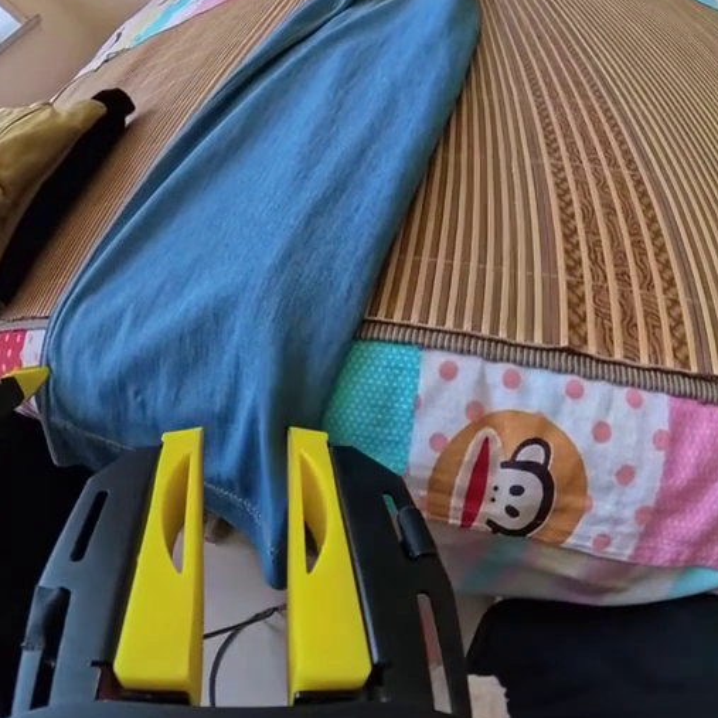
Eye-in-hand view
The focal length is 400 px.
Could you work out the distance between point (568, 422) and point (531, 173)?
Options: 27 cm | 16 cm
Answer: 16 cm
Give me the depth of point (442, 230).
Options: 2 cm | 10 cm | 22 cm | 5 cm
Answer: 22 cm
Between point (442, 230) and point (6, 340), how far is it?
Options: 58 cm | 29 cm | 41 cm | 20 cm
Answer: 41 cm
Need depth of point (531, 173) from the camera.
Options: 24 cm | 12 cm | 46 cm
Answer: 24 cm
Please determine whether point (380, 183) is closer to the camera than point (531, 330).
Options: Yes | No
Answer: No
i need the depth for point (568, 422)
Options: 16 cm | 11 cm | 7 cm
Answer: 16 cm
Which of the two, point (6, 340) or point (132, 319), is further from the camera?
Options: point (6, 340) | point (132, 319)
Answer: point (6, 340)
